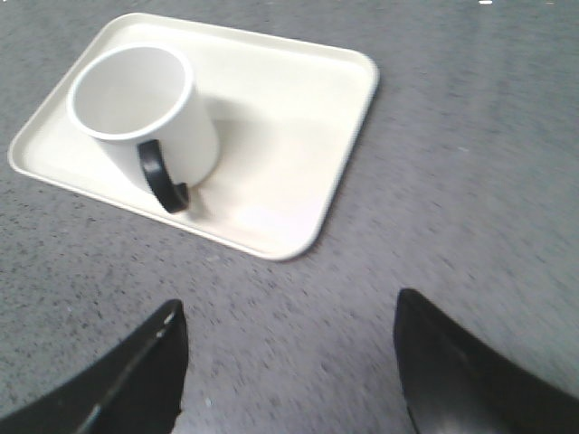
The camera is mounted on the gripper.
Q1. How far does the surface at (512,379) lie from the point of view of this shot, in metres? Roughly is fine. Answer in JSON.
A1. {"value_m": 0.07}

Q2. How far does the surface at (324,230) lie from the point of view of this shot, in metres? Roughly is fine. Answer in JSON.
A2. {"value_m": 0.35}

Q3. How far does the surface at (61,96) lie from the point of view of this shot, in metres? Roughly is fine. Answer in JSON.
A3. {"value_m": 0.46}

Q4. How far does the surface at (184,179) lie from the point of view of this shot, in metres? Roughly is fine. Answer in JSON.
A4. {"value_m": 0.37}

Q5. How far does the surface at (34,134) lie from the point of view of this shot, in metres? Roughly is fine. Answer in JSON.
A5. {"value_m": 0.44}

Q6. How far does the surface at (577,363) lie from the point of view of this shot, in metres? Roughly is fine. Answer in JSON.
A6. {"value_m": 0.28}

